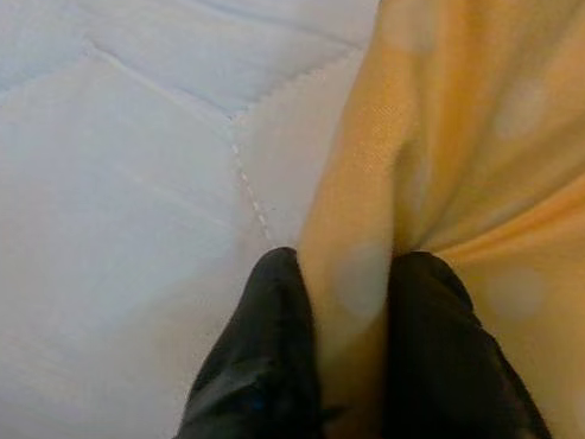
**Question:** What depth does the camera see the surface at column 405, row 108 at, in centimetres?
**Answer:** 7.9 cm

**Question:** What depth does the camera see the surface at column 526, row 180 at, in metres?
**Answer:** 0.090 m

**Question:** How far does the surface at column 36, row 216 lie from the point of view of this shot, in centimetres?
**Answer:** 10.7 cm

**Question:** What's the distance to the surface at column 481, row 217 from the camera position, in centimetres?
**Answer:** 9.2 cm

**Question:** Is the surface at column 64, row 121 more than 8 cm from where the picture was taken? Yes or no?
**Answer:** Yes

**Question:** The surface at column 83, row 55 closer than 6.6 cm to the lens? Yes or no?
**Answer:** No

